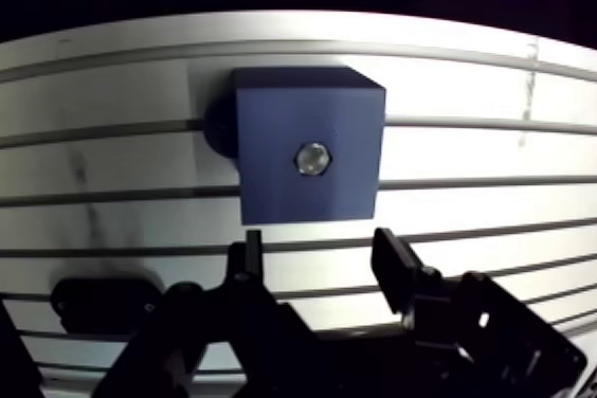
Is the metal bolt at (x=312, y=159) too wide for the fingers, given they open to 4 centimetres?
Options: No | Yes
No
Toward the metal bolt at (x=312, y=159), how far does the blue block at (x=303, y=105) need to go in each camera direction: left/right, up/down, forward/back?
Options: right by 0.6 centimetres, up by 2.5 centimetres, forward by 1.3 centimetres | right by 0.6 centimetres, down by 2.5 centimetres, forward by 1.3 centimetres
right by 0.6 centimetres, down by 2.5 centimetres, forward by 1.3 centimetres
